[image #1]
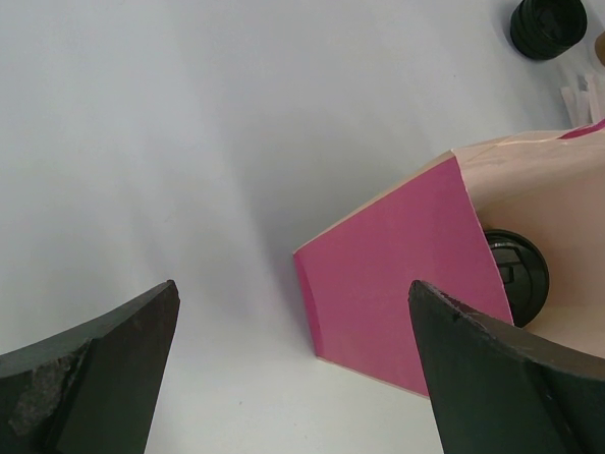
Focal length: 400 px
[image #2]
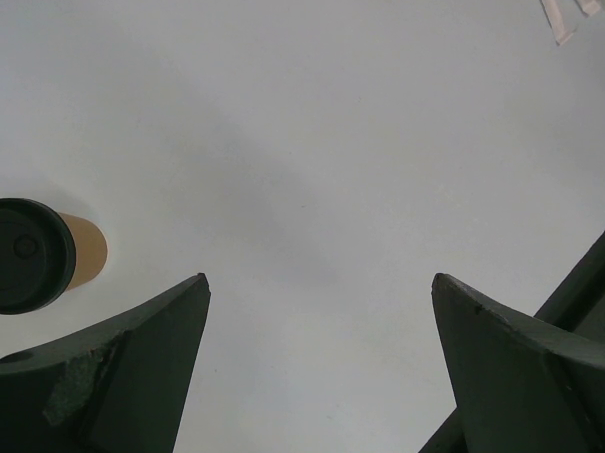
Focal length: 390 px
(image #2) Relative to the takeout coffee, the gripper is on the right.
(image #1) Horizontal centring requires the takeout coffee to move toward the left.
